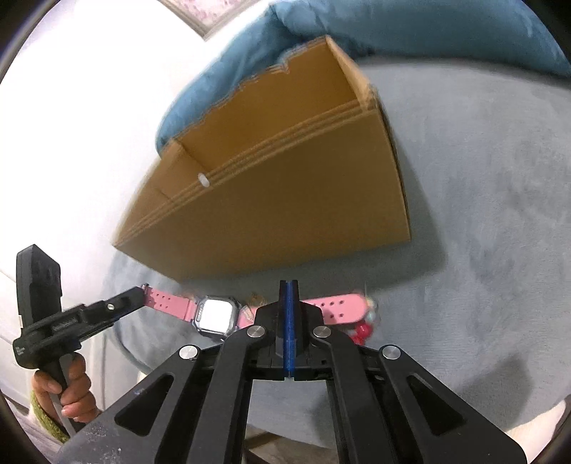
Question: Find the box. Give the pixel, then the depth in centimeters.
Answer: (271, 200), 12.5 cm

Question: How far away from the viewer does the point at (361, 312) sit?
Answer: around 13.0 cm

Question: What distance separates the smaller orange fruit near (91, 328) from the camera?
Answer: not in this picture

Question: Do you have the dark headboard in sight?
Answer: no

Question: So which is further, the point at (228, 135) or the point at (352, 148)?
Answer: the point at (228, 135)

